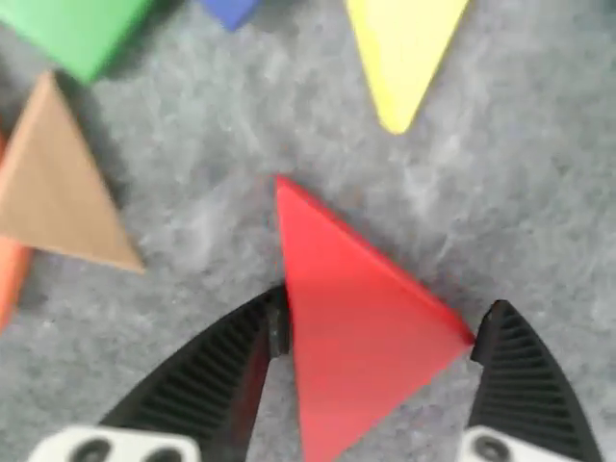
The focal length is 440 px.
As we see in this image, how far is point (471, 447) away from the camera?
2.82 inches

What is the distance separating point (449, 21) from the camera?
8.6 cm

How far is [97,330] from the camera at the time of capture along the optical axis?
0.387 feet

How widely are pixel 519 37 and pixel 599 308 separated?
0.273 ft

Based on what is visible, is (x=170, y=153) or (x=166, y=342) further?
(x=166, y=342)

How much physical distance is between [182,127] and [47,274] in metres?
0.052

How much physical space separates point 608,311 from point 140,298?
0.134 meters

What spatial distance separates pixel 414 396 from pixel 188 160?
0.326 feet

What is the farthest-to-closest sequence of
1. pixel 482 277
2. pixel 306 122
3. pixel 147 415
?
pixel 482 277
pixel 306 122
pixel 147 415

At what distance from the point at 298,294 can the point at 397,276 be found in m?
0.025

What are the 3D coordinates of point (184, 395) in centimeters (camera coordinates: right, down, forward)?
(-2.3, 3.3, 8.5)

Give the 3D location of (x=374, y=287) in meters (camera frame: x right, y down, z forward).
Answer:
(0.018, 0.015, 0.109)

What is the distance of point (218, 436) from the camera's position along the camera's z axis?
0.079m

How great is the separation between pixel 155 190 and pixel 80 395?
0.068m

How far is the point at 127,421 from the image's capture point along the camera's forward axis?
0.253 ft

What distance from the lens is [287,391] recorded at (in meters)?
0.131

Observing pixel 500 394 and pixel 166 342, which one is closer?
pixel 500 394

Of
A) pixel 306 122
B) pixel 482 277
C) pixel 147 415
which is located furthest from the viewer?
pixel 482 277

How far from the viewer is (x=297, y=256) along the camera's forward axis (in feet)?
0.349

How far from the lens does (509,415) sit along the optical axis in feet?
0.265

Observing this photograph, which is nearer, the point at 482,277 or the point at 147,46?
the point at 147,46

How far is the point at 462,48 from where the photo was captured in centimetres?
9.5

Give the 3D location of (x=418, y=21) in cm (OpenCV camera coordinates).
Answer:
(2.2, -3.9, 8.5)
